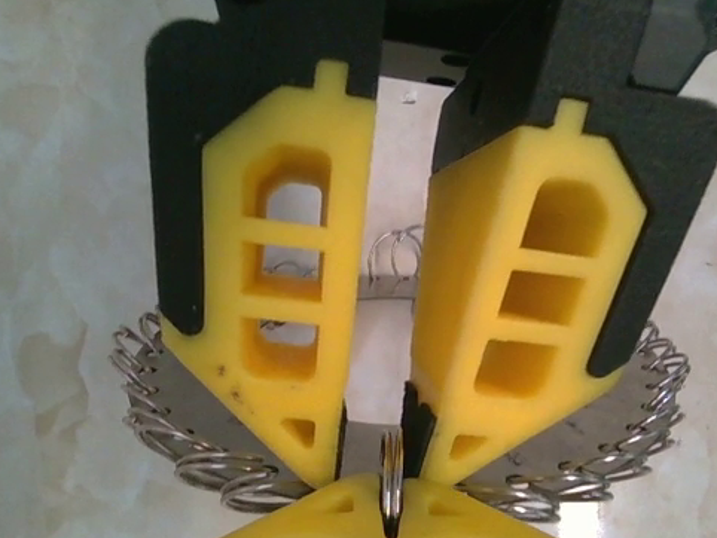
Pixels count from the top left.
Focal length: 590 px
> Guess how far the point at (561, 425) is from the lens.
11.6 centimeters
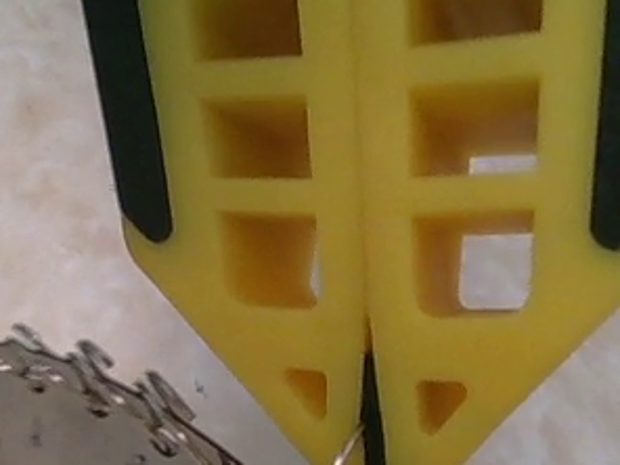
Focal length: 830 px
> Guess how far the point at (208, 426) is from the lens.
26.5 centimeters
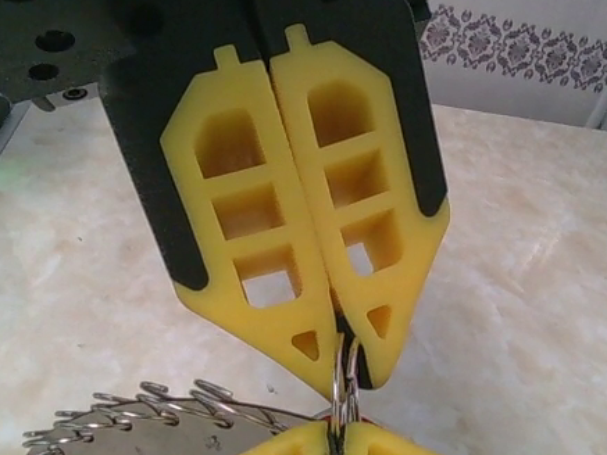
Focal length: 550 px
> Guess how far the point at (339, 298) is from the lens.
10.1 centimeters
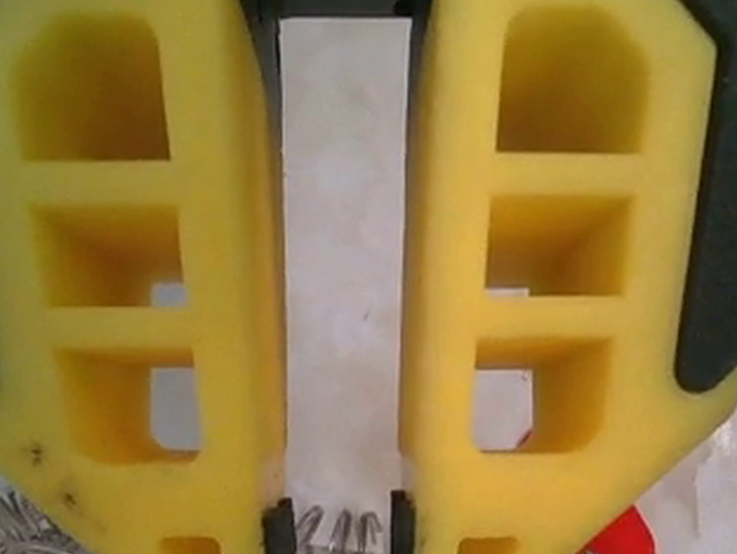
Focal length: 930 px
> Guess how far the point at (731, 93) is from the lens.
6.6 centimeters
